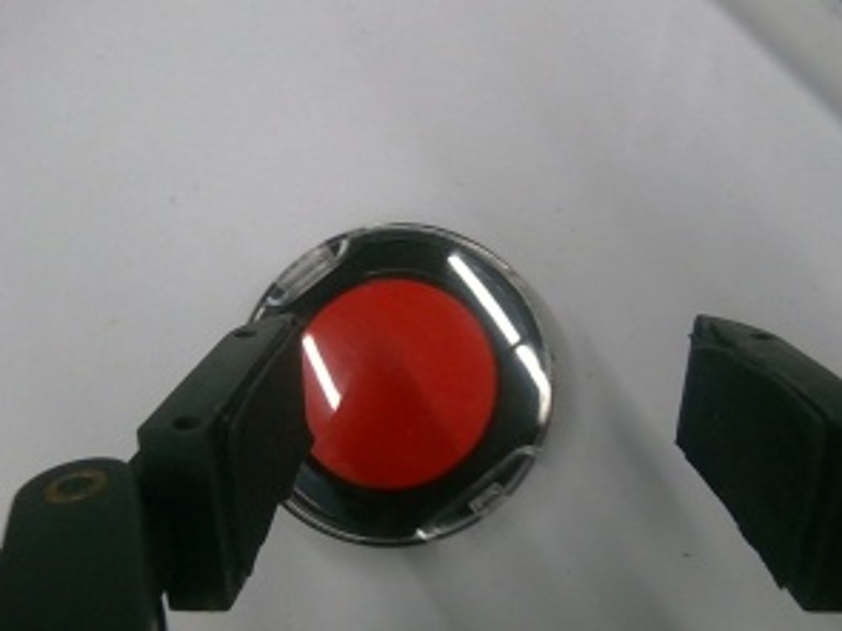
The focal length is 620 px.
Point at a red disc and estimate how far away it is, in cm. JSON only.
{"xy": [398, 349], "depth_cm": 12.0}
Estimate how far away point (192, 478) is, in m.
0.064
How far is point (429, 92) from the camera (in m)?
0.139
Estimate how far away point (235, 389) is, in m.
0.073
